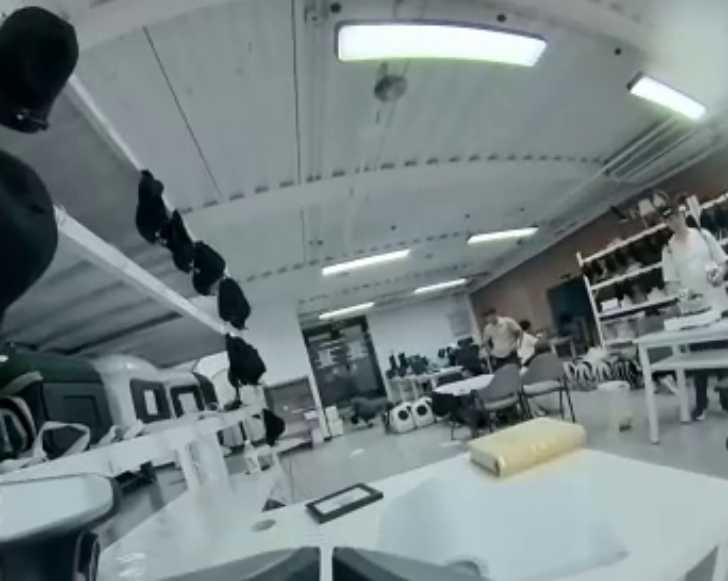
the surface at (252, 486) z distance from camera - 1.38 metres
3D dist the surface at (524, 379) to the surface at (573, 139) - 2.71 metres
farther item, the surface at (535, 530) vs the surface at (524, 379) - the surface at (524, 379)
